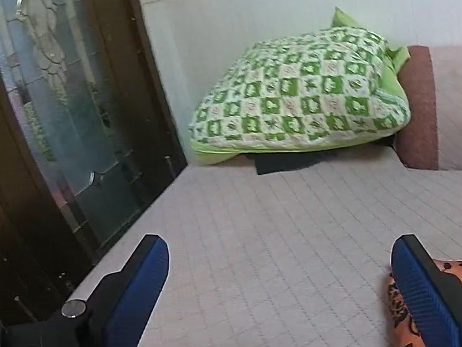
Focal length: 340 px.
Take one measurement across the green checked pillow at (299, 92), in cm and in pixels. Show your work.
Physical size ≈ 46.0 cm
Opposite edges: (196, 111), (395, 76)
Size in pixels = √((395 - 196)² + (111 - 76)²) = 202 px
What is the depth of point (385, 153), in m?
0.788
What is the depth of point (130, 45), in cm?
111.8
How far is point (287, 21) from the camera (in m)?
0.999
